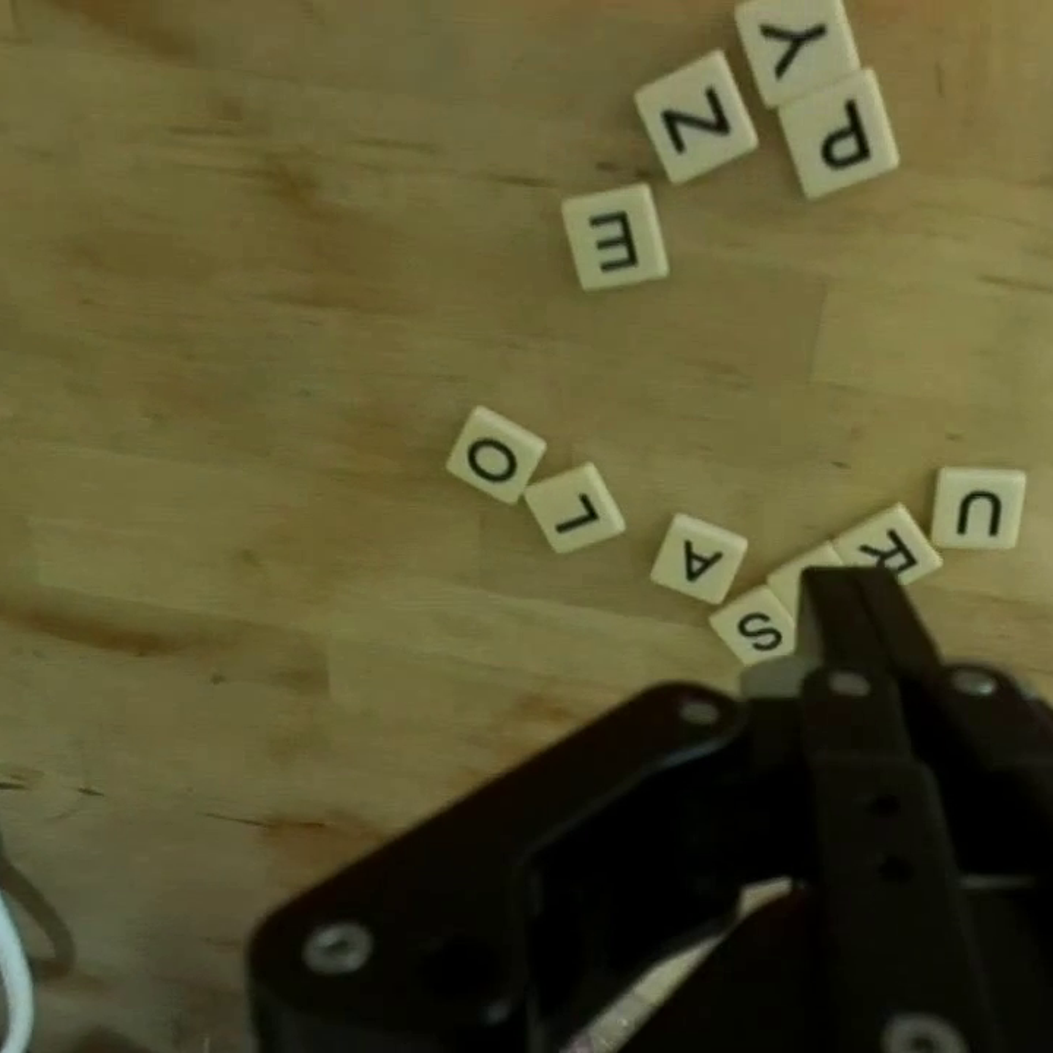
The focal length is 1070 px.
I'm about to grab the tile near [699, 560]. How wide is it?

Approx. 1.9 centimeters

